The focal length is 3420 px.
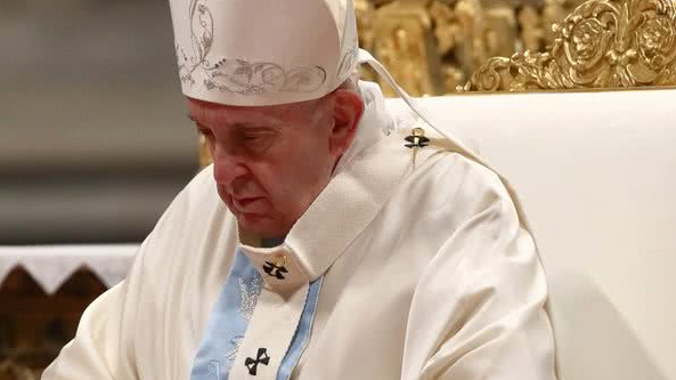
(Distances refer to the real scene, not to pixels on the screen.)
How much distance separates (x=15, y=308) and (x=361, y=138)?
505cm

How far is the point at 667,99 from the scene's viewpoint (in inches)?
229

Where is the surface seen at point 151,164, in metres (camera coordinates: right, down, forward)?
(-1.00, -0.13, 18.26)

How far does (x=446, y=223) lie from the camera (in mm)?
5305

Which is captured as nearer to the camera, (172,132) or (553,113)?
(553,113)

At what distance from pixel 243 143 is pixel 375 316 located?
0.34 metres

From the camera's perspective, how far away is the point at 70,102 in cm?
1842

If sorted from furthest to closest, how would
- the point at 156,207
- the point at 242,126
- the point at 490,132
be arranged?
the point at 156,207 → the point at 490,132 → the point at 242,126

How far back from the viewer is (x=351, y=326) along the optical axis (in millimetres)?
5227

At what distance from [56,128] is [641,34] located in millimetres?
12431

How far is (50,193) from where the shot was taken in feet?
59.8

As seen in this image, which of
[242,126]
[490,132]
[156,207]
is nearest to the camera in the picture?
[242,126]

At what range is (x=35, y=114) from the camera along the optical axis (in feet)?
60.4

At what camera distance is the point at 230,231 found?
5.76 meters

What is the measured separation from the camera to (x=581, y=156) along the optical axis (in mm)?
5849

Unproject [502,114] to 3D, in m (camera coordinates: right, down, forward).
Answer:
(0.29, -0.13, 6.09)

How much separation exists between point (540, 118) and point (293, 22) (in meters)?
0.92

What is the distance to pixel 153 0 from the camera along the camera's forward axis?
18.6 m

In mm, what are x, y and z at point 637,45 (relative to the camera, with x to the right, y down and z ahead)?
(537, -259, 6134)

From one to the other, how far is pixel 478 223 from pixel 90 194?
43.0 ft

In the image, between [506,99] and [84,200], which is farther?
[84,200]

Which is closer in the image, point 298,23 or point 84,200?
point 298,23

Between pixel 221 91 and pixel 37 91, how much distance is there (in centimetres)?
1343
